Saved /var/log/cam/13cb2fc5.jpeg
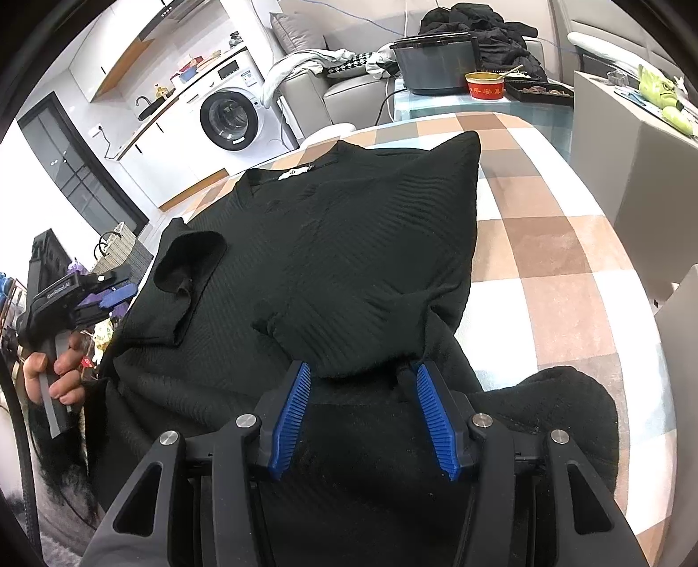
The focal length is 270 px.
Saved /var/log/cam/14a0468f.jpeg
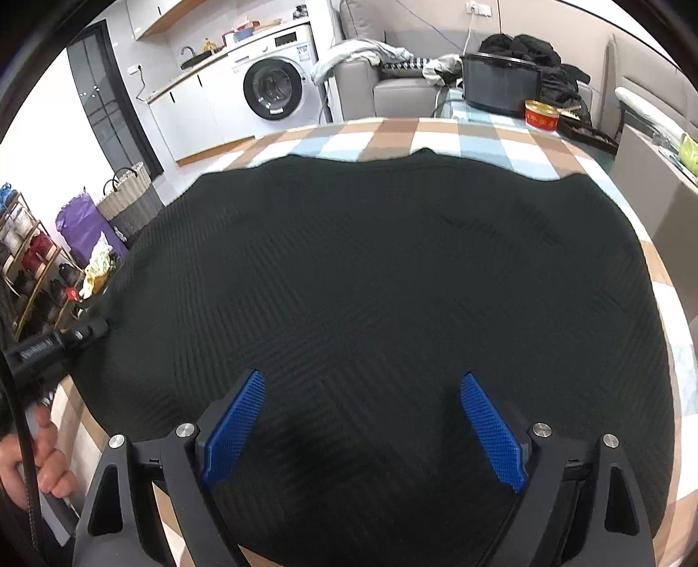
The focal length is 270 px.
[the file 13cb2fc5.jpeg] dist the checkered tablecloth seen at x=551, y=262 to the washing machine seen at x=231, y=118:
2385 mm.
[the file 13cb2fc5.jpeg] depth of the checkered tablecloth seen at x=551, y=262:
176 mm.
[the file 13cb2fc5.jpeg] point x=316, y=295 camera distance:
224 mm.
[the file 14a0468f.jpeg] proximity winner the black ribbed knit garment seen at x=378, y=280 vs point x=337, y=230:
The black ribbed knit garment seen at x=378, y=280.
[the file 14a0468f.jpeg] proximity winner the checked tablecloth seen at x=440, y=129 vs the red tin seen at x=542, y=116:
The checked tablecloth.
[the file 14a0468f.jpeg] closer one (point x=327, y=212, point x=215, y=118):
Point x=327, y=212.
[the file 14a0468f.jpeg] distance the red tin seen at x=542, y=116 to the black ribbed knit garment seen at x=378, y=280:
858 mm.
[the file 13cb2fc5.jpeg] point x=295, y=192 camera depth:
379 mm.
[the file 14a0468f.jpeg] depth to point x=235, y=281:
182 mm.
